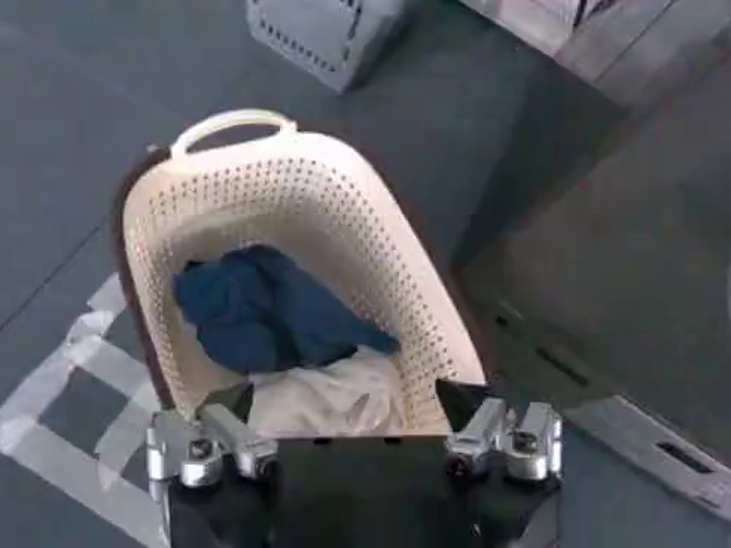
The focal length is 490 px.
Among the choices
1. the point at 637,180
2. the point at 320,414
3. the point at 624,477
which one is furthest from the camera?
the point at 624,477

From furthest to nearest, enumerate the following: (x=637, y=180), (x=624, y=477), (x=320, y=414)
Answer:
(x=624, y=477), (x=320, y=414), (x=637, y=180)

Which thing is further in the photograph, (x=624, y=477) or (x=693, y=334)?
(x=624, y=477)

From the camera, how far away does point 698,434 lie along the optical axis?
61.1cm

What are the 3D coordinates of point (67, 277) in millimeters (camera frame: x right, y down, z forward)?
(-396, 5, 620)

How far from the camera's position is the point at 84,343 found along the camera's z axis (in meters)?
0.588

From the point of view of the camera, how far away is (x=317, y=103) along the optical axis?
0.867 m

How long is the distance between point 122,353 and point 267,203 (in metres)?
0.264

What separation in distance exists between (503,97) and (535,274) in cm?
57.5

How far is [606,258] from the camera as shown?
502mm

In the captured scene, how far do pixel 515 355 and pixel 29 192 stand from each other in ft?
2.374

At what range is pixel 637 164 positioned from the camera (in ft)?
1.380

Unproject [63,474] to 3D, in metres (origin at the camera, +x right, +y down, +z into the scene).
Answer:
(-0.342, 0.227, 0.526)

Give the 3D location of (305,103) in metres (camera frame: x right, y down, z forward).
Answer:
(-0.106, -0.299, 0.857)

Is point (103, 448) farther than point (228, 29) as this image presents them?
No

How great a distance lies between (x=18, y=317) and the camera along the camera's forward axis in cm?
58.3

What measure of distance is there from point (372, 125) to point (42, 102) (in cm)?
54.2

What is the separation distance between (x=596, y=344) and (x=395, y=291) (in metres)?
0.241

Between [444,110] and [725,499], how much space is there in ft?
2.413

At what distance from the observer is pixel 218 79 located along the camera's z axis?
0.822m

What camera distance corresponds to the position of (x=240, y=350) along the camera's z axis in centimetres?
57.4

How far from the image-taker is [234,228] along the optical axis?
63.5 centimetres
